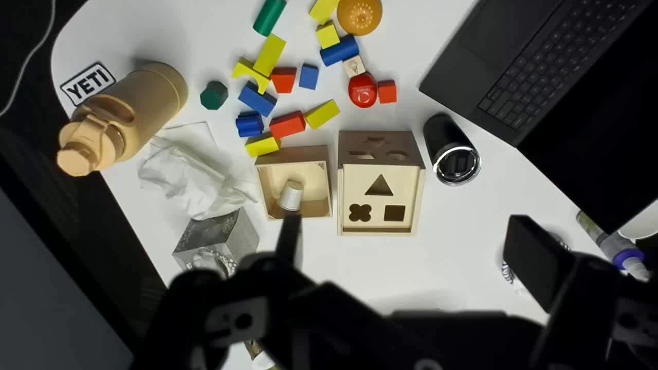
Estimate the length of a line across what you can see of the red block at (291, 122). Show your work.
Real size ≈ 6.4 cm
Opposite edges: (270, 130), (304, 119)
Size in the image = √((304 - 270)² + (130 - 119)²) = 36 px
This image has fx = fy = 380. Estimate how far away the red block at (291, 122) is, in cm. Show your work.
Distance = focal length × real size / size in the image = 380 × 6.4 / 36 = 67.6 cm
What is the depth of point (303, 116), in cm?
68.9
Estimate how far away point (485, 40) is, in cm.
61.4
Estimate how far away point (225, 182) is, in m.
0.76
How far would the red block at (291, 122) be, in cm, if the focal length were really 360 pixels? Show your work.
Distance = focal length × real size / size in the image = 360 × 6.4 / 36 = 64.0 cm
